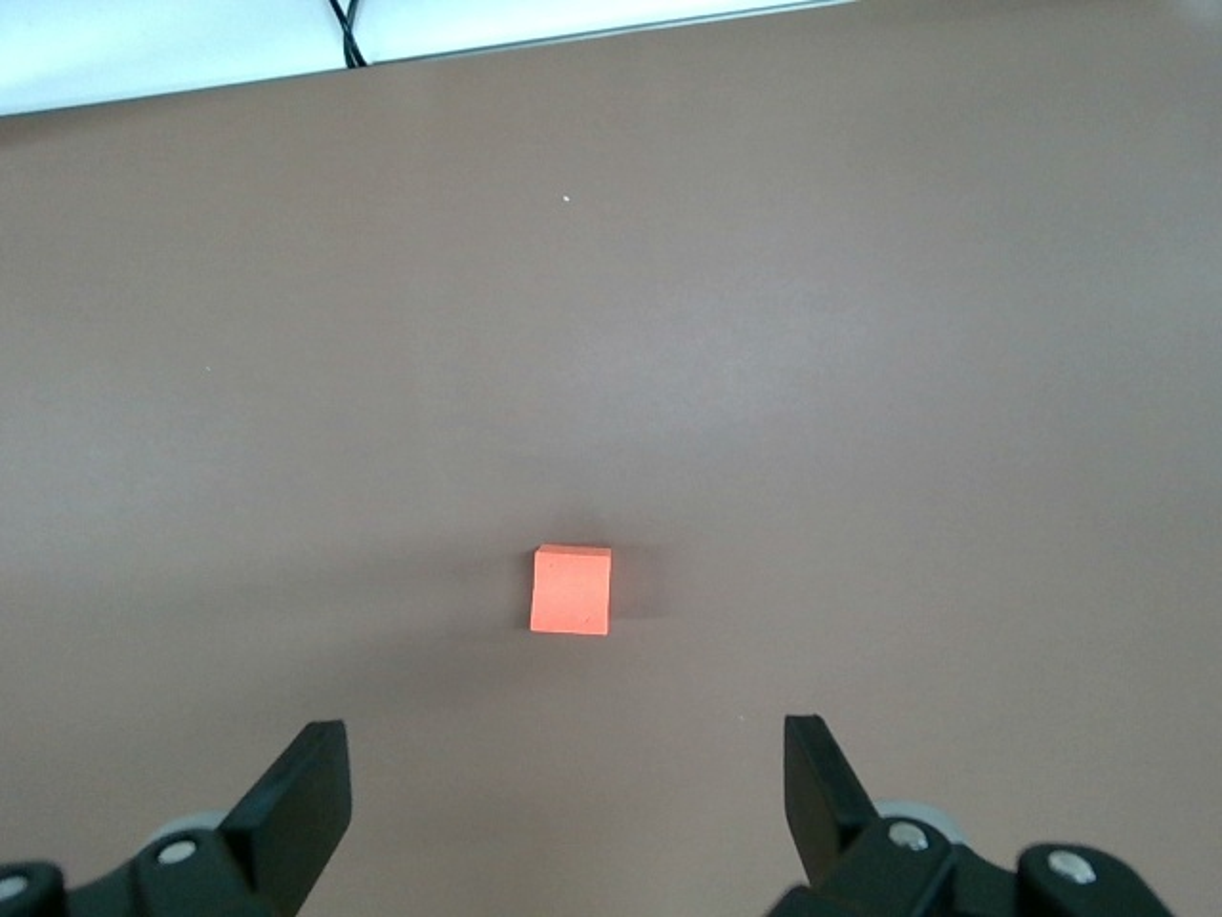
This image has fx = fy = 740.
> Would you mind estimating how wide the orange block is? [cm] Answer in a sentence.
I'd say 5.8 cm.
> Depth to the orange block, please. [cm] Tell me briefly.
Depth: 57.9 cm.
